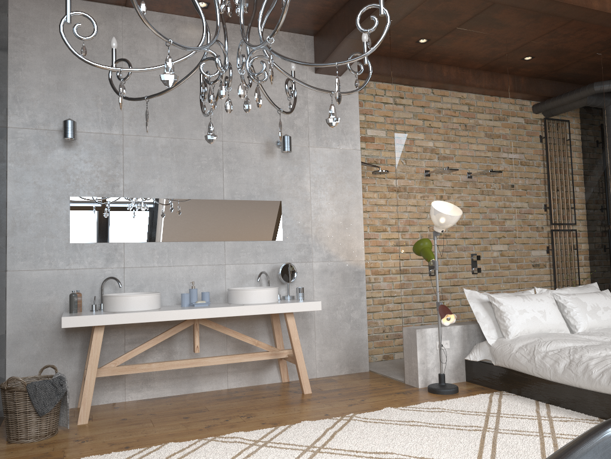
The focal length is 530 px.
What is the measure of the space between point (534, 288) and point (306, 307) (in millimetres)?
2496

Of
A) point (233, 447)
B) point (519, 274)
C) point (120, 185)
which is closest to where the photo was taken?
point (233, 447)

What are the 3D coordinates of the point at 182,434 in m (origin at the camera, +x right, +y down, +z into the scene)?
(-0.80, 1.33, 3.45)

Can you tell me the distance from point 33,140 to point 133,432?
2.42 m

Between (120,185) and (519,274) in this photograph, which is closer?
(120,185)

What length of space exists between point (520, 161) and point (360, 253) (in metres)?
1.90

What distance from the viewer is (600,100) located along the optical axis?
19.6 feet

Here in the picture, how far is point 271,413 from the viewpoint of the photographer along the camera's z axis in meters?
3.87

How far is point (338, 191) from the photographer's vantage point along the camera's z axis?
17.4 feet

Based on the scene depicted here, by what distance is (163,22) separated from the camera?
186 inches

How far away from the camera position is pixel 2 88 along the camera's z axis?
3906 millimetres

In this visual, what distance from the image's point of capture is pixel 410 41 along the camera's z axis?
4995 millimetres

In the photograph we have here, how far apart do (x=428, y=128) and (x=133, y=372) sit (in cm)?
336

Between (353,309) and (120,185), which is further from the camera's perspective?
(353,309)

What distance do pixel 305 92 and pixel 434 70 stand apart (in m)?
1.26

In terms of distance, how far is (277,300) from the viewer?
179 inches

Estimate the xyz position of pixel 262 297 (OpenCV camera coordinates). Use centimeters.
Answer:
(-36, 56, 441)

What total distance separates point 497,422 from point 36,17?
4648 millimetres

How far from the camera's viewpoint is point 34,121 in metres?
4.26

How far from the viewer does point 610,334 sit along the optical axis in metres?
4.56

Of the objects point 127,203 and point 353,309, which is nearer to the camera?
point 127,203

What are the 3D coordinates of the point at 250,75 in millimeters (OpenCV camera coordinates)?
(-260, -727, 2494)

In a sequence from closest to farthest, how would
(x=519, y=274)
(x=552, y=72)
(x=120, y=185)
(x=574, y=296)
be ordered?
1. (x=120, y=185)
2. (x=574, y=296)
3. (x=519, y=274)
4. (x=552, y=72)
